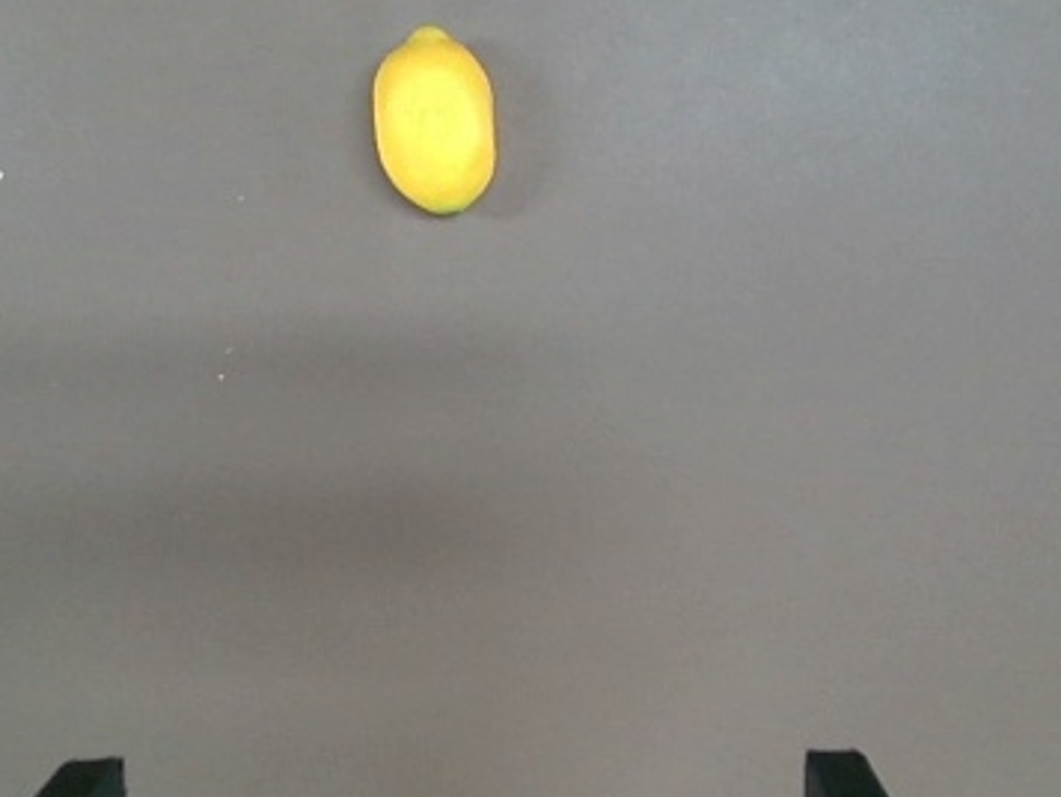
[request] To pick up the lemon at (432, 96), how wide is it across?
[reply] Just about 57 millimeters.
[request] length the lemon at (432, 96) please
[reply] 90 millimeters or so.
